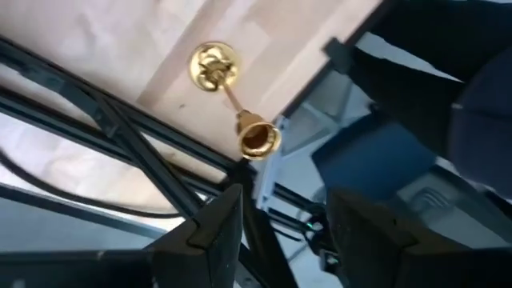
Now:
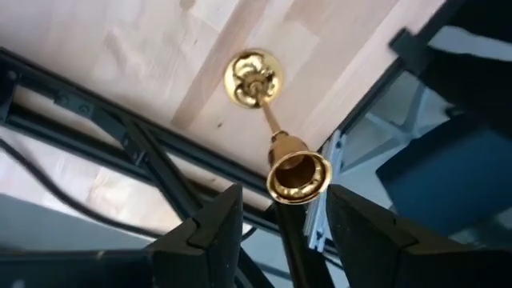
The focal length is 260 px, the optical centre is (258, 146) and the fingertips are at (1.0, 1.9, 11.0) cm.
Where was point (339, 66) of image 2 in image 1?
[285, 62]
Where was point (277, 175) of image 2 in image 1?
[244, 140]
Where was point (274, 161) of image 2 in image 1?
[241, 130]
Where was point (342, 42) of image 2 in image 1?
[288, 42]
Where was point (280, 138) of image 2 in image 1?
[244, 115]
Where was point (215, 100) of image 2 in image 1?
[180, 83]
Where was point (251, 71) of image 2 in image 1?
[214, 61]
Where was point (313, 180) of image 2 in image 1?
[267, 142]
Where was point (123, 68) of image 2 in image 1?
[93, 48]
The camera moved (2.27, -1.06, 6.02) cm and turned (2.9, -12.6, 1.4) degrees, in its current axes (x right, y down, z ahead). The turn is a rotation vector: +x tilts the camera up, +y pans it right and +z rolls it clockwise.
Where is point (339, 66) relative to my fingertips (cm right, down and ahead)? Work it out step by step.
Same point in image 1: (285, 62)
Lens distortion: small
Corrected for the turn = (285, 62) rotated by (-2.9, 12.6, -1.4) degrees = (342, 71)
Disparity in y = 71 - 66 = 5 px, too small to triangulate
Estimated depth ≈ 30.7 cm
Right of the camera = (x - centre x) * depth / focal length = (339 - 258) * 30.7 / 260 = 9.6 cm
Down from the camera = (y - centre y) * depth / focal length = (66 - 146) * 30.7 / 260 = -9.4 cm
From the fingertips = (right, down, depth) - fingertips = (9.6, -9.4, 30.7) - (1.0, 1.9, 11.0) = (8.6, -11.3, 19.7) cm
Would the fingertips close on that exact spot? no
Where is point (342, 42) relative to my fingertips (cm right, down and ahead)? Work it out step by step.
Same point in image 1: (288, 42)
Lens distortion: small
Corrected for the turn = (288, 42) rotated by (-2.9, 12.6, -1.4) degrees = (345, 51)
Disparity in y = 51 - 42 = 9 px, too small to triangulate
Estimated depth ≈ 29.3 cm
Right of the camera ≈ 9.6 cm
Down from the camera ≈ -11.9 cm
From the fingertips = (right, down, depth) - fingertips = (9.6, -11.9, 29.3) - (1.0, 1.9, 11.0) = (8.6, -13.8, 18.3) cm
Would the fingertips close on that exact spot? no
